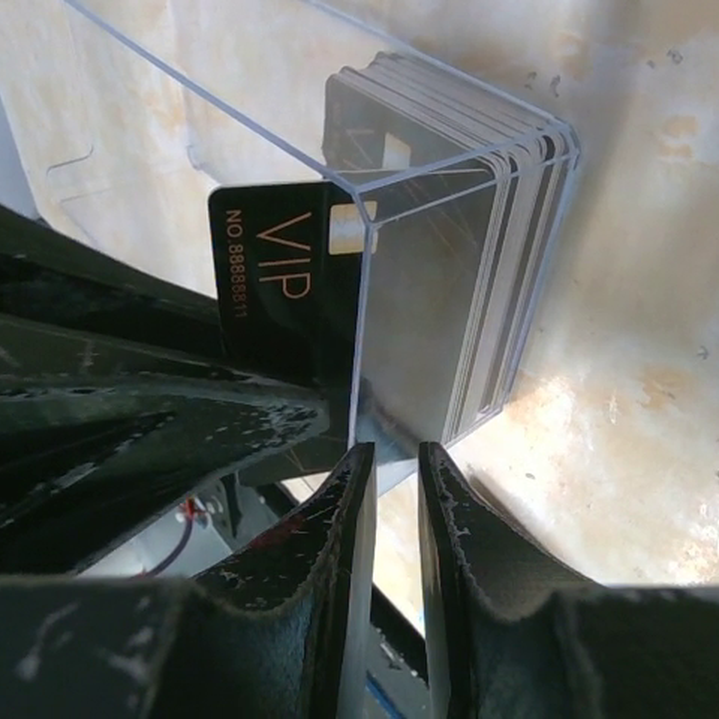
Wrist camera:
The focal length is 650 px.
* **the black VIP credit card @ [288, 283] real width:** 28 mm.
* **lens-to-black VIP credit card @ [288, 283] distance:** 128 mm.
